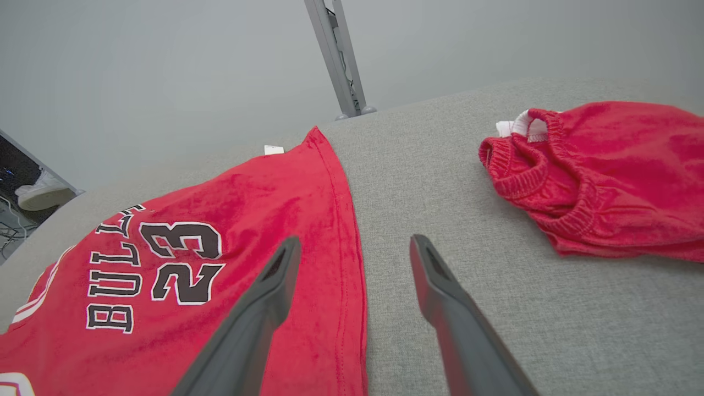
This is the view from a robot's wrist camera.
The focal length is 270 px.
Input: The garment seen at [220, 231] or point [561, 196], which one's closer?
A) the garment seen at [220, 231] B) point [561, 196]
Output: B)
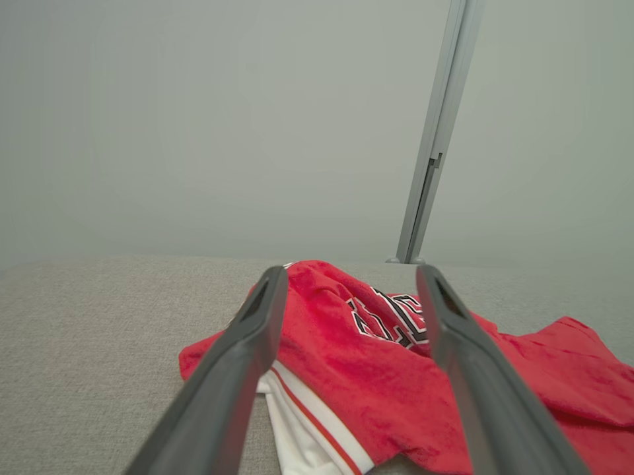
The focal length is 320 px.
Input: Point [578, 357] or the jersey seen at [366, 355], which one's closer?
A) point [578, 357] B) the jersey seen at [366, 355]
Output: B)
